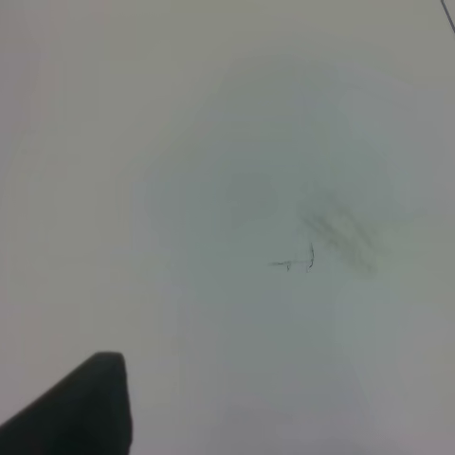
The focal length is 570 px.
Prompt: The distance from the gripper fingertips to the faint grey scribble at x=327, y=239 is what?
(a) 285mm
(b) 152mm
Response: (a)

